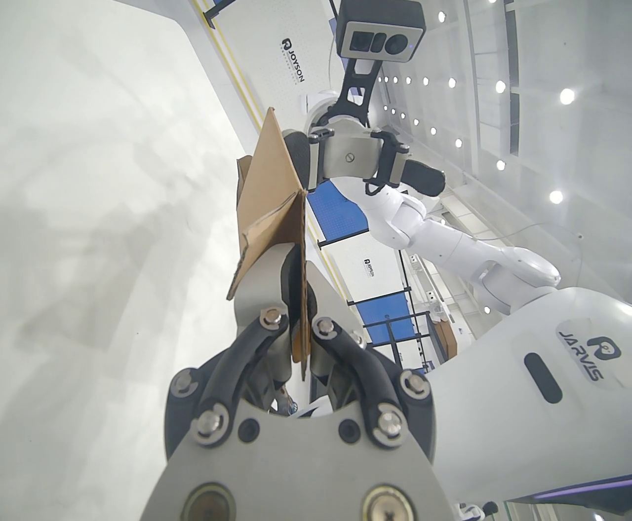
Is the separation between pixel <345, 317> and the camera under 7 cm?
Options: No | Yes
No

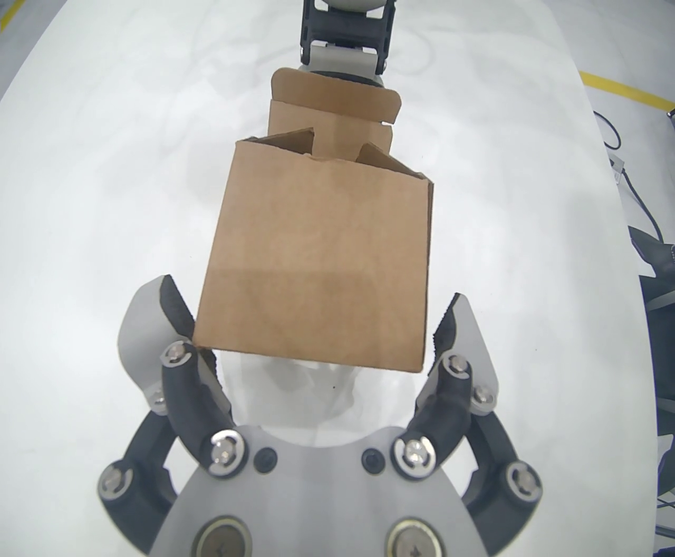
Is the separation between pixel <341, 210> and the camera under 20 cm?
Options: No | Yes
Yes

